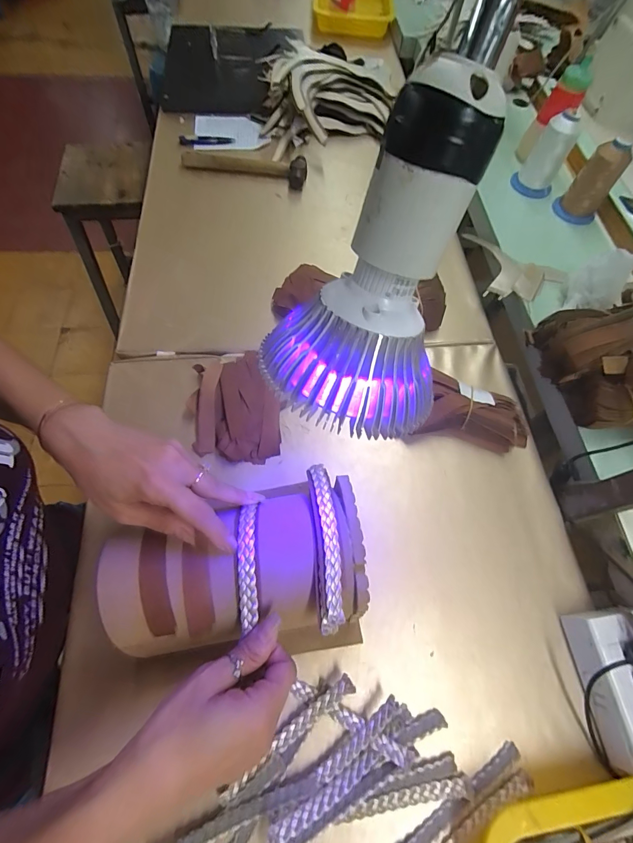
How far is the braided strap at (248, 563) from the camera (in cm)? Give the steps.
Edges: (245, 506), (249, 632)
Real size across the view ≈ 9.7 cm
Apparent size = √((249 − 245)² + (632 − 506)²) = 126 px
Focal length ≈ 370 px
Depth = focal length × real size / apparent size = 370 × 9.7 / 126 = 28.5 cm
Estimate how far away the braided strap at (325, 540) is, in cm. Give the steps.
Edges: (320, 464), (334, 633)
Real size across the view ≈ 13.7 cm
Apparent size = √((334 − 320)² + (633 − 464)²) = 170 px
Depth = focal length × real size / apparent size = 370 × 13.7 / 170 = 29.8 cm
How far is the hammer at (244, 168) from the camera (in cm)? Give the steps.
Edges: (182, 166), (307, 173)
Real size across the view ≈ 22.1 cm
Apparent size = √((307 − 182)² + (173 − 166)²) = 125 px
Depth = focal length × real size / apparent size = 370 × 22.1 / 125 = 65.4 cm
